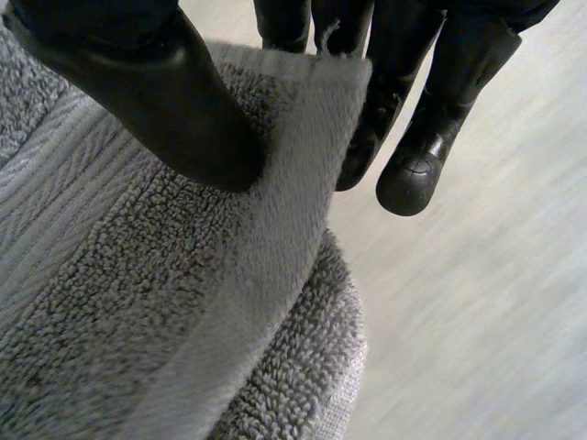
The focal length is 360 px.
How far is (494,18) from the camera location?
0.309 feet

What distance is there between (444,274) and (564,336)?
178mm

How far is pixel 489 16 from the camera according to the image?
0.09m

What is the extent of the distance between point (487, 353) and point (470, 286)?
0.10 meters

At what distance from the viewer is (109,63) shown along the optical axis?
6.1cm

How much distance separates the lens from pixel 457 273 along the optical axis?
20.27 inches

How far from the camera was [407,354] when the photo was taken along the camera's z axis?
524mm

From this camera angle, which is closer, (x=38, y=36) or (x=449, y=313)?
(x=38, y=36)

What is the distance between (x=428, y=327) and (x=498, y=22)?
49.6 centimetres

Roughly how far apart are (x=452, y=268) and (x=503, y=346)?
138 mm

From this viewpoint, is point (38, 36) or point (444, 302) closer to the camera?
point (38, 36)

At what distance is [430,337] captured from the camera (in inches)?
20.48

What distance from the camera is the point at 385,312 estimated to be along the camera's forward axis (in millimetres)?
520

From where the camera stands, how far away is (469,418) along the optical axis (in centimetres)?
51.5

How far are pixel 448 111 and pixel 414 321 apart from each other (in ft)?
1.51

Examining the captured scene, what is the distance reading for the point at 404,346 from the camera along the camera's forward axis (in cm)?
52.3

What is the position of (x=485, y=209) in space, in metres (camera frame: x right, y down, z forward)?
(0.279, -0.011, 0.514)

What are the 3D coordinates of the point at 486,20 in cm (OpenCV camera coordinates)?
(5.2, -5.2, 9.5)

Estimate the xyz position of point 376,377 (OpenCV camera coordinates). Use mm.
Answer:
(126, 234, 524)

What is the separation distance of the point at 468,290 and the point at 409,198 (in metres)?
0.47
